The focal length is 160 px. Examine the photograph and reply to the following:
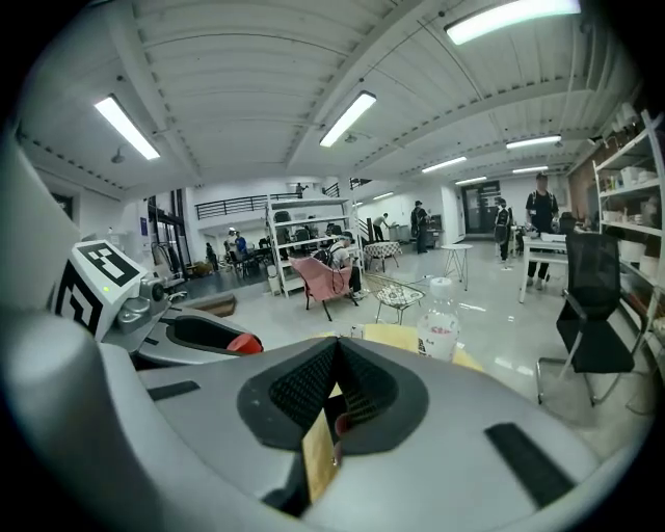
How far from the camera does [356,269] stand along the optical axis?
7.800ft

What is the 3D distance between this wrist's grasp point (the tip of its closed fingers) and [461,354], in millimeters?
476

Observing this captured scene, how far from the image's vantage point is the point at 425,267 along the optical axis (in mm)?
3435

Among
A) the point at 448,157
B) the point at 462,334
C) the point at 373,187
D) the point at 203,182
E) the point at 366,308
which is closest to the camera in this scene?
the point at 462,334

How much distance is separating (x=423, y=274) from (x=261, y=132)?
4011mm

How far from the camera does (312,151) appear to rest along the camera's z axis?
9.834 feet

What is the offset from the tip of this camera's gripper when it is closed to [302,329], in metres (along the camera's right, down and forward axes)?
(-0.425, 0.826, 1.800)

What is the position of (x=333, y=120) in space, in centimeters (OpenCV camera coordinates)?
(-5.6, -224.9, 199.6)

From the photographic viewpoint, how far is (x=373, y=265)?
13.699 feet

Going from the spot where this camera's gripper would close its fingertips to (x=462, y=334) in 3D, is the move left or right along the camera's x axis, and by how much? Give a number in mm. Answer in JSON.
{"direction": "right", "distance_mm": 1286}

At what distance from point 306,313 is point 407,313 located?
1464mm

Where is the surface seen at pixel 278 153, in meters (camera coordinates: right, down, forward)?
(-1.207, -2.278, 2.813)

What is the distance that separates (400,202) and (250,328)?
5.523 m

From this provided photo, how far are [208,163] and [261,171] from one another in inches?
46.43

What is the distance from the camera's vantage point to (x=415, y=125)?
86.55 inches

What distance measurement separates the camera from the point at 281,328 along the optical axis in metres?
1.990

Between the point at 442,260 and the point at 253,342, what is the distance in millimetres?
4586

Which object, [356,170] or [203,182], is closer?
[203,182]

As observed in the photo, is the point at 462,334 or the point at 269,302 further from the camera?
the point at 269,302

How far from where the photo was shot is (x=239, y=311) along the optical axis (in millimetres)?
2686

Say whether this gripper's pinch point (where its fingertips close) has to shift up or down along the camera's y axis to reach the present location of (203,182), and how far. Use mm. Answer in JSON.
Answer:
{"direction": "up", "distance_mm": 1817}

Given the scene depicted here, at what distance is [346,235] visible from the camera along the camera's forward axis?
241.7 centimetres

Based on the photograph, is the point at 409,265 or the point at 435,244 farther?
the point at 435,244

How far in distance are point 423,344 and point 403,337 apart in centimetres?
32.4

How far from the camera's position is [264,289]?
351.5 centimetres

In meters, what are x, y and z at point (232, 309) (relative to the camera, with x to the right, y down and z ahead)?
(-1.998, 0.911, 2.627)

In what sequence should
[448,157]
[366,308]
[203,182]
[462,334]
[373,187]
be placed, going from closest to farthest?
[462,334] → [366,308] → [203,182] → [448,157] → [373,187]
